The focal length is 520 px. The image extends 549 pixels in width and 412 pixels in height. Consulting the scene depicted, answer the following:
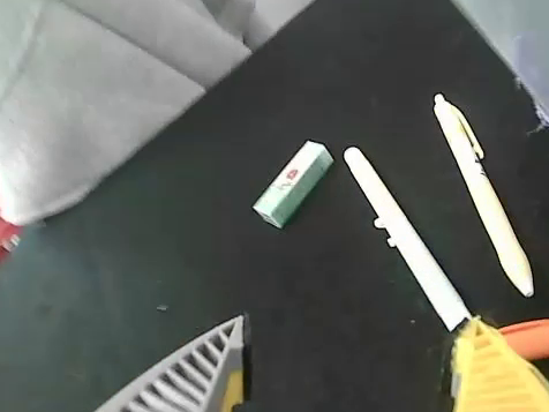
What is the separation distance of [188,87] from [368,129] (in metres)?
0.204

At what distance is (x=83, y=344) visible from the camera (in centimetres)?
35.0

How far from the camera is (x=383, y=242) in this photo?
0.286m

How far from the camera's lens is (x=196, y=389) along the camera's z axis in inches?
3.73

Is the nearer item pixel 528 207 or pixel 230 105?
pixel 528 207

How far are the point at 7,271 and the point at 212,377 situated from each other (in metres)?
0.405

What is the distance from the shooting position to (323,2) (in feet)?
1.474

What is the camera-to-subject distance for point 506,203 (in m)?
0.265

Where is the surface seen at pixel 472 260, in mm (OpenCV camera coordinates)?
(96, 26, 257)

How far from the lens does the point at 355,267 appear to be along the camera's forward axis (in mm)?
285

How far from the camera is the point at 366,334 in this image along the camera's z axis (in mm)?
261

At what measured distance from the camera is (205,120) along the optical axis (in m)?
0.435

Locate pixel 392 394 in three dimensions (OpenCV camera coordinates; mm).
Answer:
(53, 84, 239)

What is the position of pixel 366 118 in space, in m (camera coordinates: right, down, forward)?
(0.061, -0.058, 0.347)

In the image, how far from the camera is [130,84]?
0.450 m

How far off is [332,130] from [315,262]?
10.2 cm

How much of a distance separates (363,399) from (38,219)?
0.344m

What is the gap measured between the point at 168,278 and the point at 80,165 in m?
0.169

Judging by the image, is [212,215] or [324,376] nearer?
[324,376]

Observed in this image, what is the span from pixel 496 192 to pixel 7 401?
33.3 centimetres
